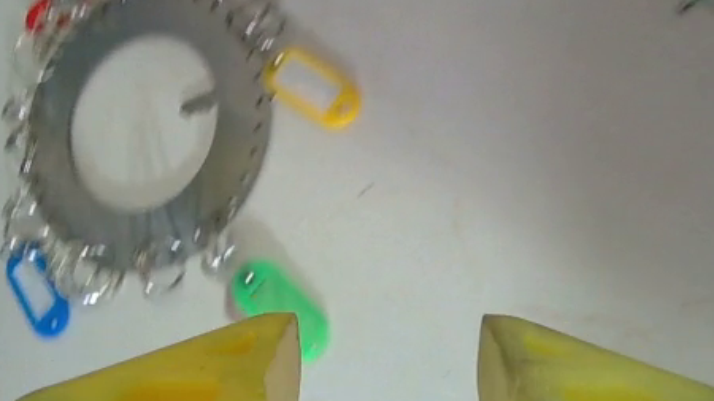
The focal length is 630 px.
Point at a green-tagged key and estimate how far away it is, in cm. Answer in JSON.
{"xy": [262, 287], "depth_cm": 26.0}
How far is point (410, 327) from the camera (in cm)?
23.9
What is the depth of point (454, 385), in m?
0.230
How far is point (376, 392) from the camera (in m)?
0.238
